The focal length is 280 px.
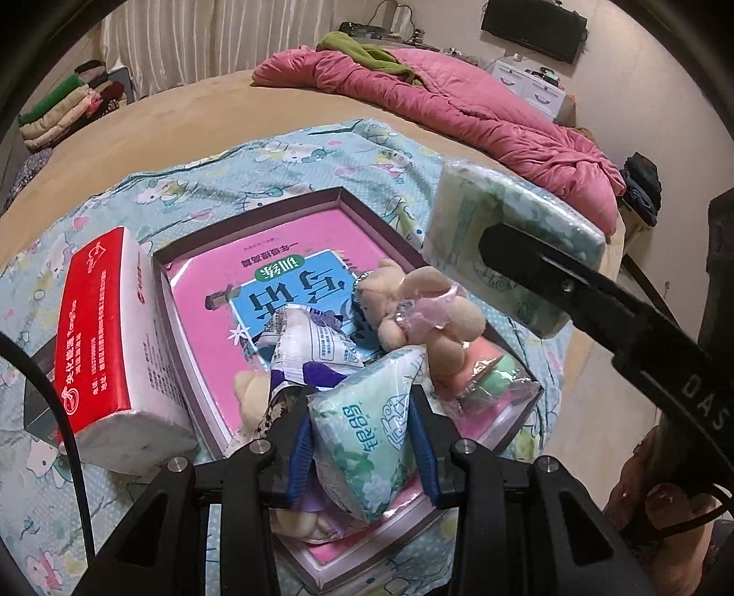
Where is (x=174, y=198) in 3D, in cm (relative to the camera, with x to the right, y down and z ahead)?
(-27.5, -17.7, 31.1)

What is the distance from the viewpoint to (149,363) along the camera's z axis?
5.30 inches

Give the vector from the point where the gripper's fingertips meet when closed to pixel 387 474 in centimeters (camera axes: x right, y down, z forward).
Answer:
(0.9, 2.3, -3.7)

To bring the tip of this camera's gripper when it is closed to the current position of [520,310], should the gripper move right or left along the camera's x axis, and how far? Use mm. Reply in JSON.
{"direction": "right", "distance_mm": 65}

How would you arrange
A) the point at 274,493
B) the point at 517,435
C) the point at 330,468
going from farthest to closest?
1. the point at 517,435
2. the point at 330,468
3. the point at 274,493

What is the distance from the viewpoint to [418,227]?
0.290 m

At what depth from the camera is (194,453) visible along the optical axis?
6.37 inches

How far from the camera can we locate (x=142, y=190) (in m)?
0.312

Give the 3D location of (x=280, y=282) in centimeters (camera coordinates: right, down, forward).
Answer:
(-7.7, -3.5, 24.8)

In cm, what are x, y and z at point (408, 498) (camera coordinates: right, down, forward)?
(3.0, 12.2, 16.5)

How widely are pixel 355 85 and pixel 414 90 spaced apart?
18.4 centimetres

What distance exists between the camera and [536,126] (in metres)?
0.561

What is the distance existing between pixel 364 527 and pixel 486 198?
173 mm

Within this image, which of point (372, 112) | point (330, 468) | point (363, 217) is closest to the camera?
point (330, 468)

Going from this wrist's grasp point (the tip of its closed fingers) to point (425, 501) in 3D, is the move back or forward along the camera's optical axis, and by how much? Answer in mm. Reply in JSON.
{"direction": "forward", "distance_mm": 32}

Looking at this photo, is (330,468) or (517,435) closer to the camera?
(330,468)

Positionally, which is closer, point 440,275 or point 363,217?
point 440,275

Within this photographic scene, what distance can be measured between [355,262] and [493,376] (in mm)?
169

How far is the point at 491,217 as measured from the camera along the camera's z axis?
0.098m

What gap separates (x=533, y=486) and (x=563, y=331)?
0.284 metres

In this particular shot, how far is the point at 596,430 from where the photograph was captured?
0.241m

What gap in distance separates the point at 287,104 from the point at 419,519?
0.876 m

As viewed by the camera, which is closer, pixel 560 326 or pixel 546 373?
pixel 560 326

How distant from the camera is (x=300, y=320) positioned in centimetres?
14.0

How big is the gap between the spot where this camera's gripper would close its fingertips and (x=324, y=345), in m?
0.030

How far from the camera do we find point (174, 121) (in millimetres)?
498

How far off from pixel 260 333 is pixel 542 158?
69.1 centimetres
